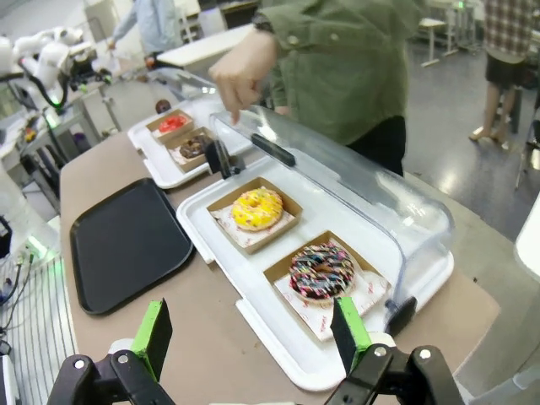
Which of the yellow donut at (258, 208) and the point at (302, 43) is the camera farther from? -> Of the yellow donut at (258, 208) and the point at (302, 43), the more remote from the camera is the yellow donut at (258, 208).
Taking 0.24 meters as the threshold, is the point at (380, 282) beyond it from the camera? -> Yes.
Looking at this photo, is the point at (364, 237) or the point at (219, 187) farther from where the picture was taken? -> Of the point at (364, 237) and the point at (219, 187), the one farther from the camera is the point at (219, 187).
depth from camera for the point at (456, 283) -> The camera is separated from the point at (456, 283) by 0.406 meters.
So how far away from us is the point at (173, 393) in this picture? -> The distance between the lens and the point at (173, 393) is 0.366 meters.
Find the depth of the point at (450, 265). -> Measured from the camera, the point at (450, 265) is 0.402 meters away.
